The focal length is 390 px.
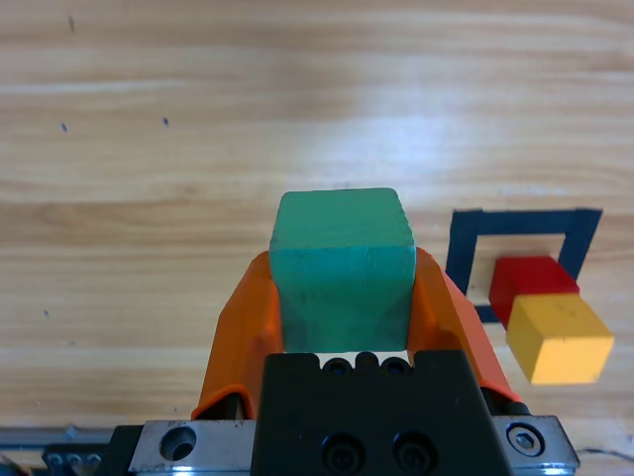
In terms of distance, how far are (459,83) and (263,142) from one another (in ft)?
0.41

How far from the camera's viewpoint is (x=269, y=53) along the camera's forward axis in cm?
22.4

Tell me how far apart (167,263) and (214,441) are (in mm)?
245

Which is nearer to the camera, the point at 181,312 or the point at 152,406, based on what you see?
the point at 181,312

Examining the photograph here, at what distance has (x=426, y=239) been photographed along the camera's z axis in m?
0.28

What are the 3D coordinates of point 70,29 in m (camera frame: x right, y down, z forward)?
(-0.140, -0.121, 0.221)

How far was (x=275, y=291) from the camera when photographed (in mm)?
116

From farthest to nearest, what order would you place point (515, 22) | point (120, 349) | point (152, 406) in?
point (152, 406) > point (120, 349) > point (515, 22)

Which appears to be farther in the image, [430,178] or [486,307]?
[486,307]

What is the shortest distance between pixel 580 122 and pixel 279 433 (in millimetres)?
264

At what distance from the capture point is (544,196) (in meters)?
0.26

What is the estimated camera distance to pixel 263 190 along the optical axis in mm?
266

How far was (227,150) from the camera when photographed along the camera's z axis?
0.25m

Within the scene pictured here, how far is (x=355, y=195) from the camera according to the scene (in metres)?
0.14

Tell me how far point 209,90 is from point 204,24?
0.117 ft

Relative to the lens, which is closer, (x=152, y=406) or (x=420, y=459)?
(x=420, y=459)

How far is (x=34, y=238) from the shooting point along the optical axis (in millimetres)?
289

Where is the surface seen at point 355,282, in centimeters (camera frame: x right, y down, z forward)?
(1.1, 1.2, 11.5)

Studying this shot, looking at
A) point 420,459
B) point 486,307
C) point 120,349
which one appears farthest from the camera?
point 120,349

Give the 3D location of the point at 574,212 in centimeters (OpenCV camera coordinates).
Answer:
(17.9, -2.0, 26.7)

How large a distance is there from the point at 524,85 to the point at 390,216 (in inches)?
6.62

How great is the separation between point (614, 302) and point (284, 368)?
33.3 cm

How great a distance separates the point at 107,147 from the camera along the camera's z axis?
0.833 ft
